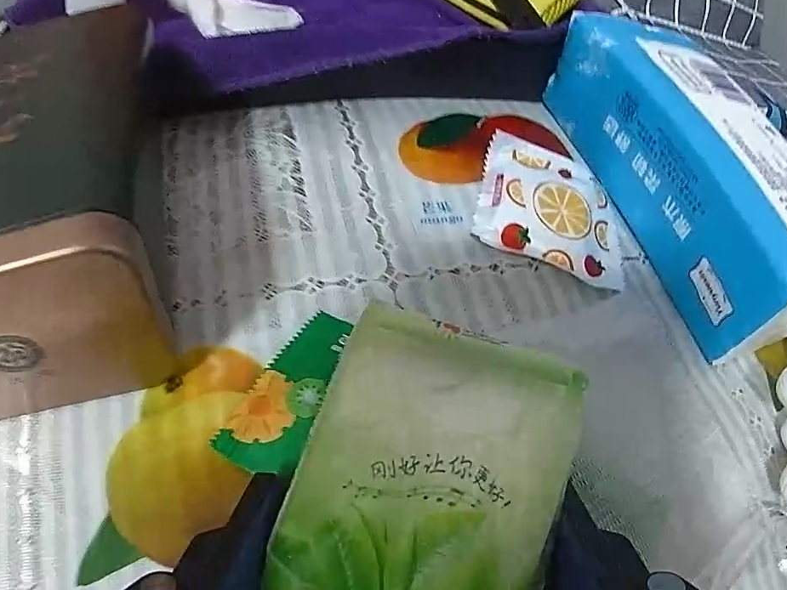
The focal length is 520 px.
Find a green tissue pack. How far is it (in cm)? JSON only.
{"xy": [411, 537], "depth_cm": 9.4}
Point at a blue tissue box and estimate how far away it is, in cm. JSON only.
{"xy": [751, 253], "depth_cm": 14.8}
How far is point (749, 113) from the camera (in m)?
0.183
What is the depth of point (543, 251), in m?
0.190
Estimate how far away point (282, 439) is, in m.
0.134
